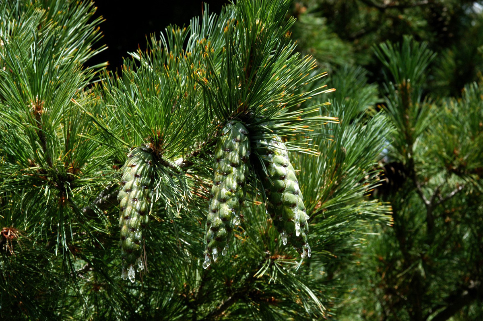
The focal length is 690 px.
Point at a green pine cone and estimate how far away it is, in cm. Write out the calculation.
Location: (227, 188)
Opposite edges: (205, 267), (239, 122)
Size in pixels = sqrt((239 - 205)^2 + (267 - 122)^2) = 149 px
Physical size: about 14.3 cm
Distance from the camera = focal length * physical size / size in pixels = 690 * 14.3 / 149 = 66.2 cm
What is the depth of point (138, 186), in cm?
68.8
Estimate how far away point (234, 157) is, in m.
0.675
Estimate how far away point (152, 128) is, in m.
0.745
